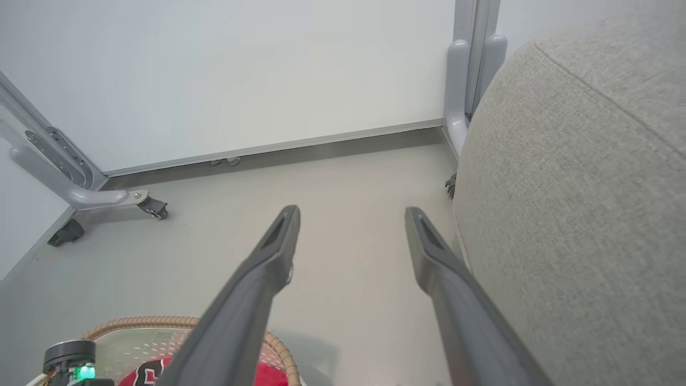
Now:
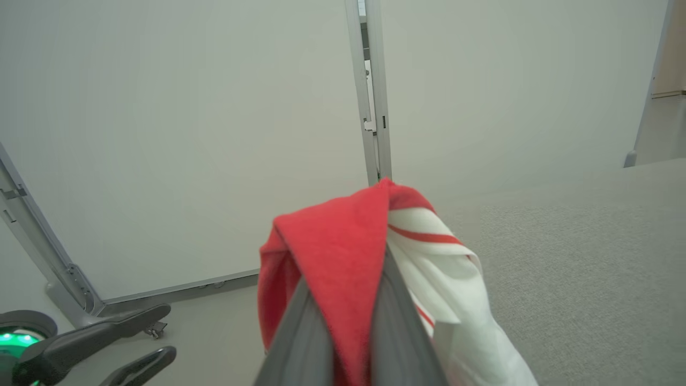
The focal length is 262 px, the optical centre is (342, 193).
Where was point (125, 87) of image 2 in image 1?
out of view
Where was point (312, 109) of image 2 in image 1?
out of view
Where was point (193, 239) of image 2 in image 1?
[183, 97]
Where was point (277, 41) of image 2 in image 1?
out of view
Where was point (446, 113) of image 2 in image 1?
out of view
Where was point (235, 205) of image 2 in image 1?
[229, 40]
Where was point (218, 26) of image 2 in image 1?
out of view
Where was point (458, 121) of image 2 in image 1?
out of view
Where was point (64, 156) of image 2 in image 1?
out of view
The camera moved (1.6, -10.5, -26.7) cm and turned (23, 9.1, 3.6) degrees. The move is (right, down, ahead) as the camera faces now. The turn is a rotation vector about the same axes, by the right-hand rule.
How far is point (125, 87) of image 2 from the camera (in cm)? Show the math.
Same point in image 1: out of view, so can't triangulate
Depth by eye ≈ 63.1 cm
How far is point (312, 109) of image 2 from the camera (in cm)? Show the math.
Same point in image 1: out of view, so can't triangulate
Depth by eye ≈ 71.8 cm
